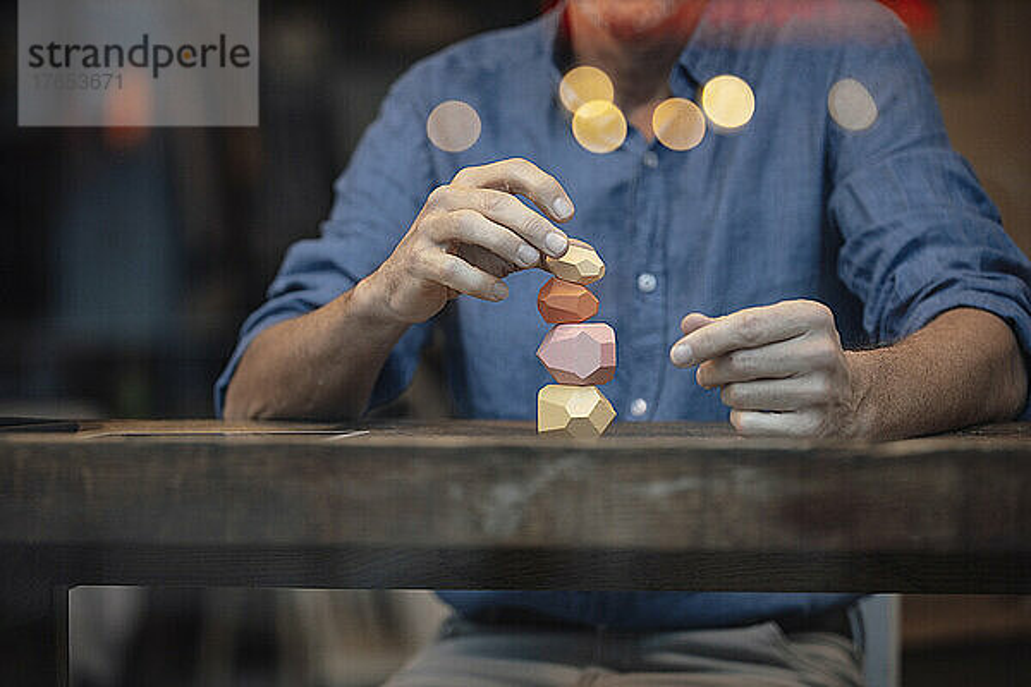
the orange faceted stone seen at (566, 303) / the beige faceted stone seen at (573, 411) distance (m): 0.083
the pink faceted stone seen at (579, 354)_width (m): 0.057
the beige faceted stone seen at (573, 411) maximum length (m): 0.057
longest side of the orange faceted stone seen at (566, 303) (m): 0.045
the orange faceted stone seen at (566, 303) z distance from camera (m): 1.183
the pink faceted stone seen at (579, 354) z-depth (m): 1.177
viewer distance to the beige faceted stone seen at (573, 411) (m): 1.167
